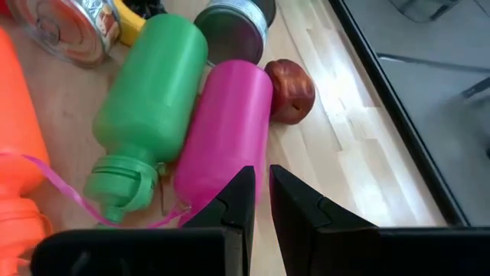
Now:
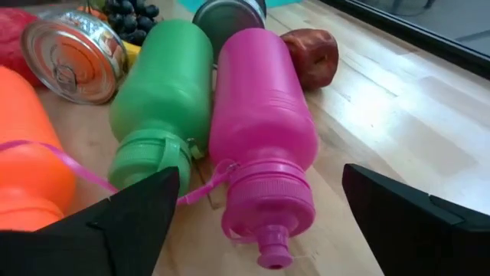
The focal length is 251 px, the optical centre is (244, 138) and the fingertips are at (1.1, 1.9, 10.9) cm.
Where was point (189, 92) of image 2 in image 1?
[170, 120]
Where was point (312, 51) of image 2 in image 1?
[292, 99]
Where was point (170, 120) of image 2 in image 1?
[146, 147]
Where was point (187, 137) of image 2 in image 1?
[158, 161]
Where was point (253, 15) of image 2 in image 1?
[255, 34]
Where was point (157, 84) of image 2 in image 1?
[143, 113]
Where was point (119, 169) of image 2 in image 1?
[96, 192]
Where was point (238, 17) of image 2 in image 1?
[240, 29]
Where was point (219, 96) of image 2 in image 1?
[195, 131]
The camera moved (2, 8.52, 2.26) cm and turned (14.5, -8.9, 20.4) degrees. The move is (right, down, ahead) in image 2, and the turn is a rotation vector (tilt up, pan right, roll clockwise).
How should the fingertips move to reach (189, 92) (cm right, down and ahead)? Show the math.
Match in image 1: (170, 120)
Lens distortion: small
Without the rotation = (170, 120) rotated by (-14.5, 8.9, -20.4) degrees = (219, 203)
Parallax in y = 203 - 92 = 111 px
Pixels from centre = 203 - 138 = 65 px
Depth = (focal length × move down - pixels from centre × move ahead) / parallax = (251 × 8.52 - 65 × 2.26) / 111 = (2138.52 - 146.9) / 111 = 1991.62 / 111 = 17.9 cm
Right of the camera = (x - centre x) × depth / focal length = (189 - 244) × 17.9 / 251 = -3.9 cm
Down from the camera = (y - centre y) × depth / focal length = (92 - 138) × 17.9 / 251 = -3.3 cm
Offset = (right, down, depth) - fingertips = (-3.9, -3.3, 17.9) - (1.1, 1.9, 10.9) = (-5.0, -5.2, 7.0) cm
Between the fingers? no
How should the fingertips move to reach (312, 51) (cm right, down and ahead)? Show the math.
Match in image 1: (292, 99)
Lens distortion: small
Without the rotation = (292, 99) rotated by (-14.5, 8.9, -20.4) degrees = (326, 140)
Parallax in y = 140 - 51 = 89 px
Pixels from centre = 140 - 138 = 2 px
Depth = (focal length × move down - pixels from centre × move ahead) / parallax = (251 × 8.52 - 2 × 2.26) / 89 = (2138.52 - 4.52) / 89 = 2134 / 89 = 24.0 cm
Right of the camera = (x - centre x) × depth / focal length = (312 - 244) × 24.0 / 251 = 6.5 cm
Down from the camera = (y - centre y) × depth / focal length = (51 - 138) × 24.0 / 251 = -8.3 cm
Offset = (right, down, depth) - fingertips = (6.5, -8.3, 24.0) - (1.1, 1.9, 10.9) = (5.4, -10.2, 13.1) cm
Between the fingers? no
